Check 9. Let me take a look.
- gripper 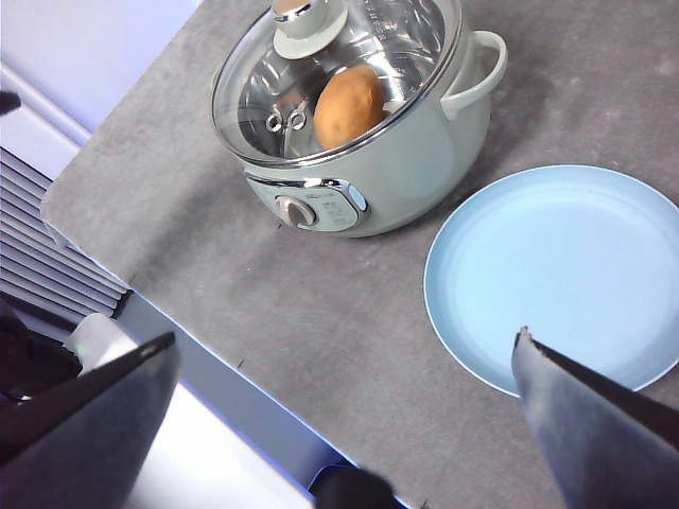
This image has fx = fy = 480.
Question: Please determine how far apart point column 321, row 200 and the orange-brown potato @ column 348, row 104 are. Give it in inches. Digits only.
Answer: 4.0

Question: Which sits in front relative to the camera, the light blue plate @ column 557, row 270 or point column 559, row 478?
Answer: point column 559, row 478

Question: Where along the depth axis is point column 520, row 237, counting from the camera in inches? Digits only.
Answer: 16.3

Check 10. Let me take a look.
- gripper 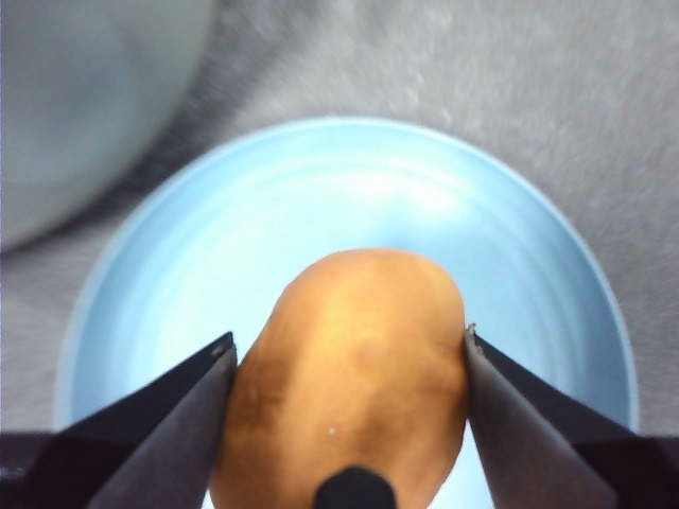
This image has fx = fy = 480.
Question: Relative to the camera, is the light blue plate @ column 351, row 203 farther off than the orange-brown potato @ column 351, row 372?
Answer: yes

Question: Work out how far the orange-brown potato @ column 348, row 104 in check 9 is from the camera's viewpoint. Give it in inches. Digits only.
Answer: 17.2

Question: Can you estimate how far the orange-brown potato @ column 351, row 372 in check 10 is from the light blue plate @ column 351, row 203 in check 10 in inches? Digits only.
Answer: 4.8

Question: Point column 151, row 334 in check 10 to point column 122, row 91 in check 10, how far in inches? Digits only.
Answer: 4.2

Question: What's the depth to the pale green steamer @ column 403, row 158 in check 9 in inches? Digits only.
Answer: 15.1

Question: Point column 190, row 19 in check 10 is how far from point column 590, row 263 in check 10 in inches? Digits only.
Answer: 7.2

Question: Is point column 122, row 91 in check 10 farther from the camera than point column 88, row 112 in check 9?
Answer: no

